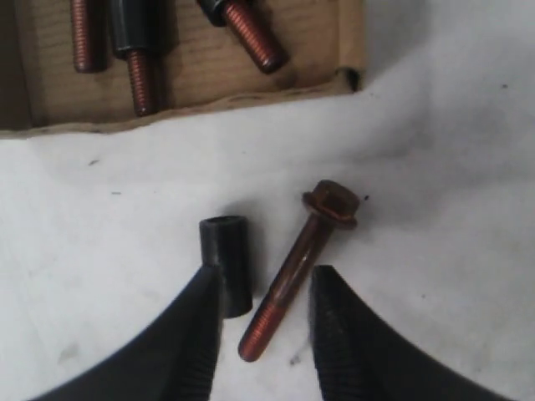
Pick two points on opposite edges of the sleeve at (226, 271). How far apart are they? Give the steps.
Real size ≈ 3.7 cm
Edges: (223, 215), (229, 317)
Apparent size = √((229 - 223)² + (317 - 215)²) = 102 px
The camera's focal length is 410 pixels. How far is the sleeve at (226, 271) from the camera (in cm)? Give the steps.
Depth = focal length · real size / apparent size = 410 · 3.7 / 102 = 14.9 cm
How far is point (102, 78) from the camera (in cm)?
17.1
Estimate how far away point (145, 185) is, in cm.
17.1
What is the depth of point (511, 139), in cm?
12.9
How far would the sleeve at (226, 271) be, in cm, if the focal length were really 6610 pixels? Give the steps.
Depth = focal length · real size / apparent size = 6610 · 3.7 / 102 = 239.8 cm
